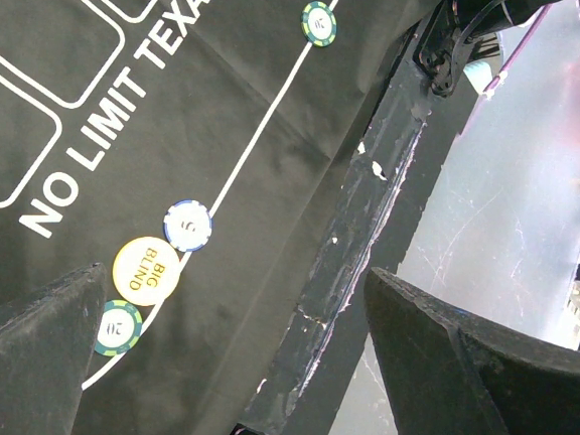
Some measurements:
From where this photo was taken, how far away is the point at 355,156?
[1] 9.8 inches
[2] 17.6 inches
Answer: 2
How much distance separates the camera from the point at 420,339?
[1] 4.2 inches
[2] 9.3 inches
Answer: 1
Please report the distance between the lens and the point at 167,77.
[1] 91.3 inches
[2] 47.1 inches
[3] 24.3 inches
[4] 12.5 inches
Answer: 4
